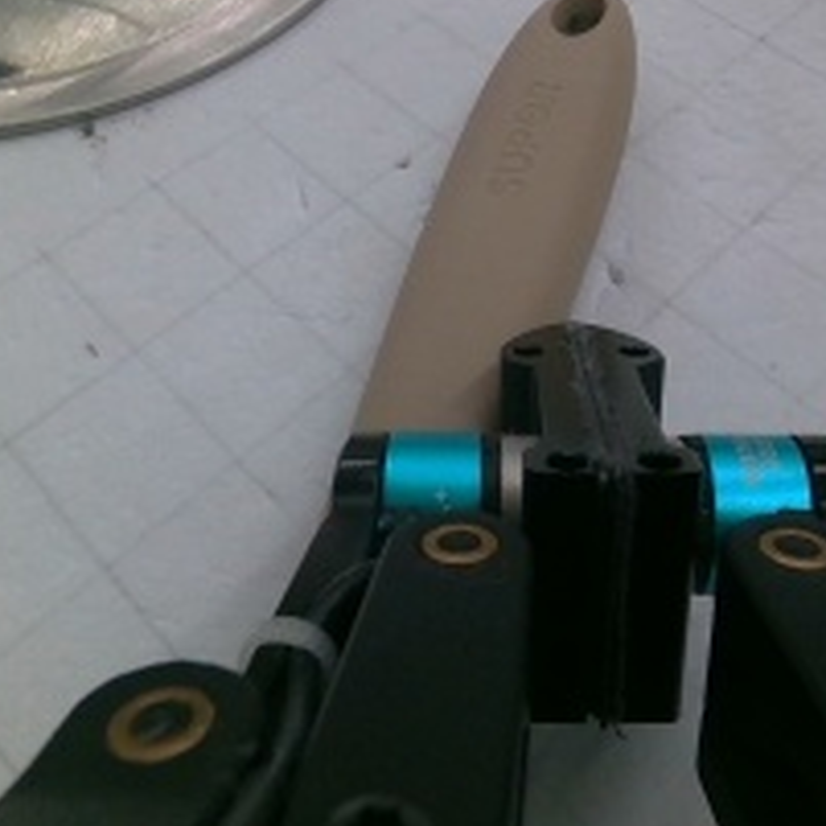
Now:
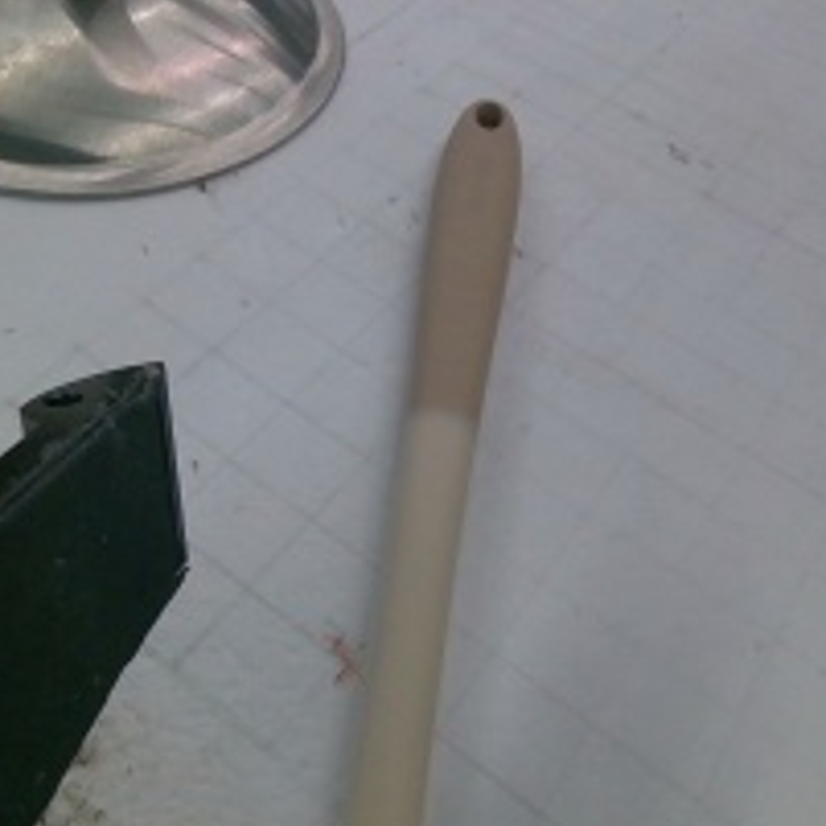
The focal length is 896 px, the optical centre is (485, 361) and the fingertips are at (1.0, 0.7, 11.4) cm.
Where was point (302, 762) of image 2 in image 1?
out of view
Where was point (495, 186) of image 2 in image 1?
[564, 139]
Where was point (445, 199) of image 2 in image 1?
[467, 160]
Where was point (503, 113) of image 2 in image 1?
[609, 7]
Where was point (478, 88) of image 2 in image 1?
out of view
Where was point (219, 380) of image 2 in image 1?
out of view
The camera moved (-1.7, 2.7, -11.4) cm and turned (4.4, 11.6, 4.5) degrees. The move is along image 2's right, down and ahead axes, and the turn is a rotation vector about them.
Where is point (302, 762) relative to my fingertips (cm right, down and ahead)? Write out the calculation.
Match in image 1: out of view, so can't triangulate
Estimated depth: about 16.1 cm
Right of the camera = (x - centre x) * depth / focal length = (302 - 485) * 16.1 / 896 = -3.3 cm
Down from the camera = (y - centre y) * depth / focal length = (762 - 361) * 16.1 / 896 = 7.2 cm
Offset = (right, down, depth) - fingertips = (-3.3, 7.2, 16.1) - (1.0, 0.7, 11.4) = (-4.3, 6.5, 4.7) cm
Would the fingertips close on that exact spot? no
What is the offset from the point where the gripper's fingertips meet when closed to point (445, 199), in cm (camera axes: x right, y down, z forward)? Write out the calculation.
Match in image 1: (467, 160)
Lens distortion: small
Without the rotation = (467, 160) rotated by (-4.4, -11.6, -4.5) degrees = (271, 236)
Disparity in x = 271 - 445 = -174 px
Pixels from centre = 271 - 485 = -214 px
Depth = (focal length * move right - pixels from centre * move ahead) / disparity = (896 * (-1.7) - (-214) * (-11.4)) / (-174) = (-1523.2 - 2439.6) / (-174) = -3962.8 / (-174) = 22.8 cm
Right of the camera = (x - centre x) * depth / focal length = (445 - 485) * 22.8 / 896 = -1.0 cm
Down from the camera = (y - centre y) * depth / focal length = (199 - 361) * 22.8 / 896 = -4.1 cm
Offset = (right, down, depth) - fingertips = (-1.0, -4.1, 22.8) - (1.0, 0.7, 11.4) = (-2.0, -4.8, 11.4) cm
Would the fingertips close on that exact spot? no
